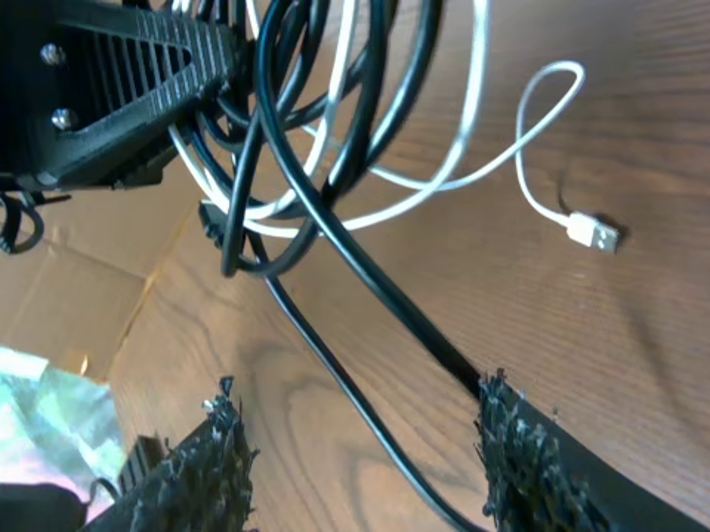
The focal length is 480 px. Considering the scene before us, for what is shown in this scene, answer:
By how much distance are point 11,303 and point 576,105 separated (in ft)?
2.908

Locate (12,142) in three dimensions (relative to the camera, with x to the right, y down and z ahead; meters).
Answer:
(-0.116, -0.042, 0.159)

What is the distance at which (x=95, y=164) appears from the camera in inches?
6.43

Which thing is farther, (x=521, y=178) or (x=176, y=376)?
(x=176, y=376)

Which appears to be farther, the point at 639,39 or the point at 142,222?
the point at 142,222

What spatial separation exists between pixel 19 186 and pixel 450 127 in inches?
12.49

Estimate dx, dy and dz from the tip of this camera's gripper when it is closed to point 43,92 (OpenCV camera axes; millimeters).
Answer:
(-101, -92, 60)

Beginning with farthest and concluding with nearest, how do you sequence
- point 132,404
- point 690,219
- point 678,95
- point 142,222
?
point 142,222 > point 132,404 > point 678,95 > point 690,219

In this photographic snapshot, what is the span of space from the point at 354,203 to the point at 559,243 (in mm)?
229

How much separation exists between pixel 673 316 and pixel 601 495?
0.626ft

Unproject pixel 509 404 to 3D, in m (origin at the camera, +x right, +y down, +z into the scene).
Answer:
(0.028, 0.025, 0.087)

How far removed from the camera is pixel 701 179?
0.230 m

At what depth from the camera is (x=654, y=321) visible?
0.221m

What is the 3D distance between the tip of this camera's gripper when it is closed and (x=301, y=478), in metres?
0.298

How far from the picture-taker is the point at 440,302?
327 mm

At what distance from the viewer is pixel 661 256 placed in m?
0.230

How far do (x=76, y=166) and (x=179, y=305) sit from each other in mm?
618

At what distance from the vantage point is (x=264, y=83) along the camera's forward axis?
0.127 m

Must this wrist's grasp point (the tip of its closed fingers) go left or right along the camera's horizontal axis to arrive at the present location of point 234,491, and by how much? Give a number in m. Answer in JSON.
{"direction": "left", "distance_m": 0.021}

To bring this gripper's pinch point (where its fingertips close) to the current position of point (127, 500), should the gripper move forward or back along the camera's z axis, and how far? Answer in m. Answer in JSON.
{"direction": "back", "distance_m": 0.033}

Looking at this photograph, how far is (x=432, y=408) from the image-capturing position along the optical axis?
0.296m

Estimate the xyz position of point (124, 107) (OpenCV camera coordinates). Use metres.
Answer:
(-0.075, -0.052, 0.154)

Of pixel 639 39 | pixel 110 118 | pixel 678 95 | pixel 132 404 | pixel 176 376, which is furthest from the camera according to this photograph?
pixel 132 404

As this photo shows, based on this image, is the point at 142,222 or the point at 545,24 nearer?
the point at 545,24

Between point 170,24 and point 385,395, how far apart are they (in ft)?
0.845

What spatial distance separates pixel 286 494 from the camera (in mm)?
369

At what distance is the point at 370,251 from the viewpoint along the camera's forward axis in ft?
1.353
